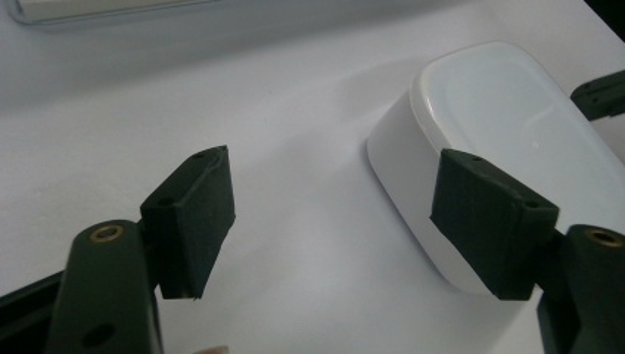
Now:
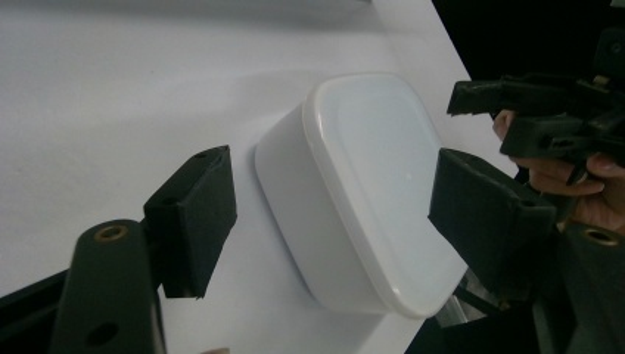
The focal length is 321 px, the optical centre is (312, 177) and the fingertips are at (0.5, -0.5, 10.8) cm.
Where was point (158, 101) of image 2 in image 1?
[279, 115]
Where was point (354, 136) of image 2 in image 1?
[466, 112]
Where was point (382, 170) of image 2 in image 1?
[503, 141]
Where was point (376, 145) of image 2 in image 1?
[492, 116]
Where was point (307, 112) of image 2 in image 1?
[414, 97]
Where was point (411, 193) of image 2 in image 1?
[542, 161]
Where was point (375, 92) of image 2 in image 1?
[482, 63]
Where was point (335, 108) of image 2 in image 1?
[443, 87]
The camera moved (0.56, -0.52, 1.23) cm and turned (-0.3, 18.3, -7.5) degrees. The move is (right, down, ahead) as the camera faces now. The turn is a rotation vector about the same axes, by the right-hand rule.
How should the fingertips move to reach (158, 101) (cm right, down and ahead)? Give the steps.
Match in image 1: (279, 115)
Lens distortion: small
With the camera's turn undone = (279, 115) rotated by (0.3, -18.3, 7.5) degrees = (178, 97)
Disparity in x = 178 - 158 = 20 px
Pixels from centre = 178 - 312 = -134 px
Depth = (focal length × move right - pixels from centre × move ahead) / disparity = (321 × 0.56 - (-134) × 1.23) / 20 = (179.76 - (-164.82)) / 20 = 344.58 / 20 = 17.2 cm
Right of the camera = (x - centre x) × depth / focal length = (158 - 312) × 17.2 / 321 = -8.3 cm
Down from the camera = (y - centre y) × depth / focal length = (101 - 177) × 17.2 / 321 = -4.1 cm
From the fingertips = (right, down, depth) - fingertips = (-8.3, -4.1, 17.2) - (0.5, -0.5, 10.8) = (-8.8, -3.6, 6.4) cm
Is that point where the fingertips would close? no
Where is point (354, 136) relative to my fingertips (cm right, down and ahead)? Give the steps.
Match in image 1: (466, 112)
Lens distortion: small
With the camera's turn undone = (466, 112) rotated by (0.3, -18.3, 7.5) degrees = (360, 129)
Disparity in y = 129 - 136 = -7 px, too small to triangulate
Depth ≈ 15.6 cm
Right of the camera = (x - centre x) × depth / focal length = (354 - 312) × 15.6 / 321 = 2.0 cm
Down from the camera = (y - centre y) × depth / focal length = (136 - 177) × 15.6 / 321 = -2.0 cm
From the fingertips = (right, down, depth) - fingertips = (2.0, -2.0, 15.6) - (0.5, -0.5, 10.8) = (1.5, -1.5, 4.8) cm
Is that point where the fingertips would close? no
